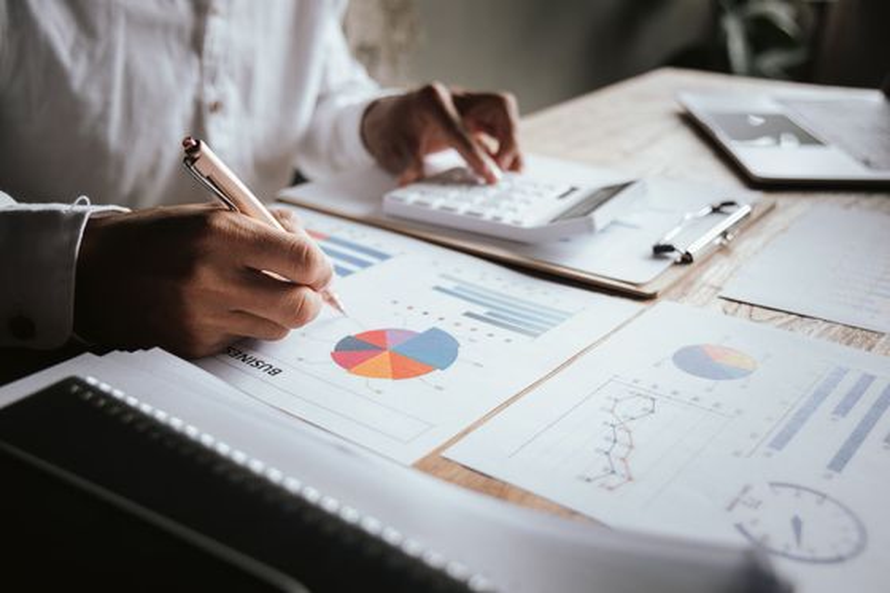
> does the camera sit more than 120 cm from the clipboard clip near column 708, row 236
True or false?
False.
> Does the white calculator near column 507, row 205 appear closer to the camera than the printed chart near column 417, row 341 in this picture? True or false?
False.
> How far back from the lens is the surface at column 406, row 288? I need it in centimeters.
83.4 cm.
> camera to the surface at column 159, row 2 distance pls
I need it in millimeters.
1034 mm.
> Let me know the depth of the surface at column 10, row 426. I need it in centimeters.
60.9 cm.
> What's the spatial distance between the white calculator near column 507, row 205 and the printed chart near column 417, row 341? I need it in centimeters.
19.5 cm.
